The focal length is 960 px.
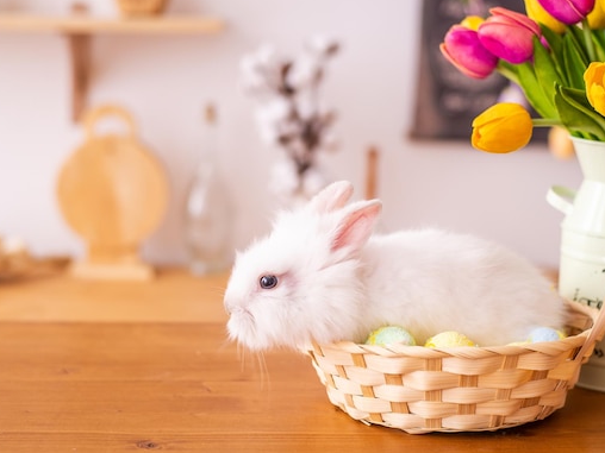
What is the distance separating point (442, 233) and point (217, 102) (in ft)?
3.91

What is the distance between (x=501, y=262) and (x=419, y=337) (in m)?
0.12

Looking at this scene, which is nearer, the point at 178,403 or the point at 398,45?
the point at 178,403

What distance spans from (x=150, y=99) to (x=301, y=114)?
1.27 ft

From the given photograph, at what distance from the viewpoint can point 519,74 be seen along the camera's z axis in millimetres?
1030

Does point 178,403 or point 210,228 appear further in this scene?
point 210,228

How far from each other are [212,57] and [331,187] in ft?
4.00

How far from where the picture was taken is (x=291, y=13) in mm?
2097

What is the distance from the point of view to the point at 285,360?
1.17 m

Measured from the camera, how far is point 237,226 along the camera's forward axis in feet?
7.16

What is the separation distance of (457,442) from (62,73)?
1488 millimetres

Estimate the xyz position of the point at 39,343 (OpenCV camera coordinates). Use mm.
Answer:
(-337, 150, 1236)

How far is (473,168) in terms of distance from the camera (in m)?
2.17

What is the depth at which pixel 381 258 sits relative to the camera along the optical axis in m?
0.95

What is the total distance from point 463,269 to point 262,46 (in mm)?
1179

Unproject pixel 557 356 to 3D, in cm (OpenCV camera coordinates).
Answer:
(24, 12, 88)

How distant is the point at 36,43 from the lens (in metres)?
2.10

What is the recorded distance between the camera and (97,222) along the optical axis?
2050 mm

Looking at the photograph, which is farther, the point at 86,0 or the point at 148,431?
the point at 86,0

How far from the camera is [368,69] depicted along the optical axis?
2.12 metres

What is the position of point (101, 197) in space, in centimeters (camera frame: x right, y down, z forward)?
(-43, -6, 204)
